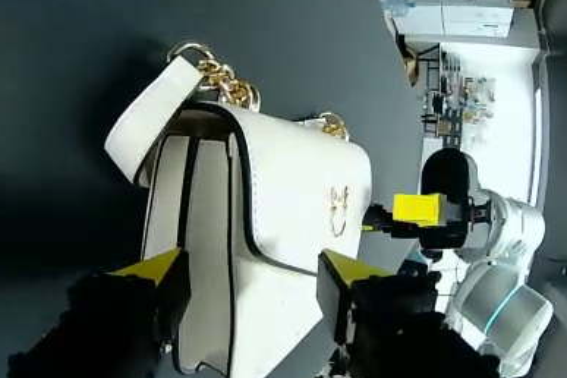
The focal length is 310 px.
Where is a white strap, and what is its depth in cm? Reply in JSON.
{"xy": [139, 126], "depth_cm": 10.8}
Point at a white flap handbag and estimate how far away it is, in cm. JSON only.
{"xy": [257, 191], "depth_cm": 10.7}
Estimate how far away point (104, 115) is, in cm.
12.0
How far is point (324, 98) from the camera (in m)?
0.30
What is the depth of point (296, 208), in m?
0.14
